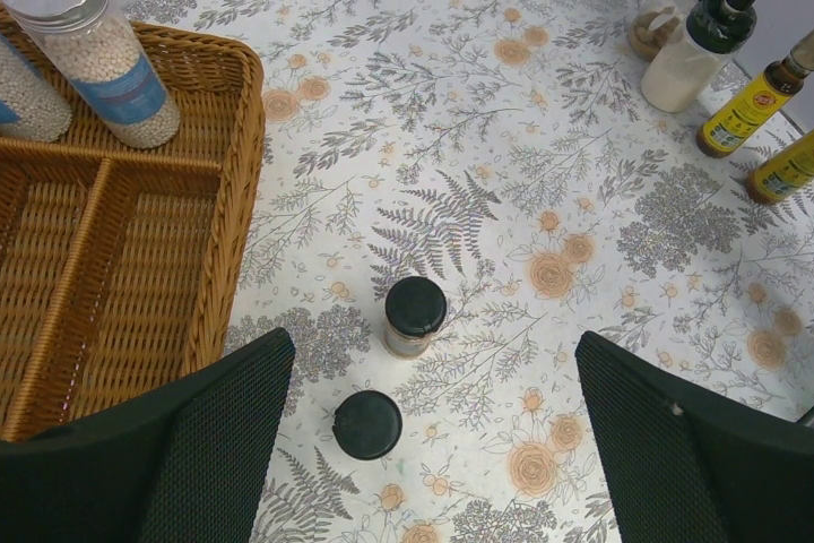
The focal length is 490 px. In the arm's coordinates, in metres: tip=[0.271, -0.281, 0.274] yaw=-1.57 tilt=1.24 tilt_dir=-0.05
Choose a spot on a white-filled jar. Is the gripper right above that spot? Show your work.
White-filled jar: pixel (79, 28)
Spot straight below the gripper: (400, 400)
Error right in the picture ~ -0.219 m
Error up in the picture ~ 0.227 m
Picture right, in the arm's axes = (cos(yaw), sin(yaw)) = (cos(-1.57), sin(-1.57)) = (0.001, -1.000)
Picture up, in the arm's axes = (-sin(yaw), cos(yaw)) = (1.000, 0.001)
Move = error right * picture right + error up * picture up = -0.219 * (0.001, -1.000) + 0.227 * (1.000, 0.001) = (0.227, 0.219) m
New position = tip + move = (0.271, -0.281) + (0.227, 0.219) = (0.498, -0.062) m
Length of the move = sqrt(0.227**2 + 0.219**2) = 0.315 m
Lined up (within 0.02 m)? 0.315 >= 0.02, so no
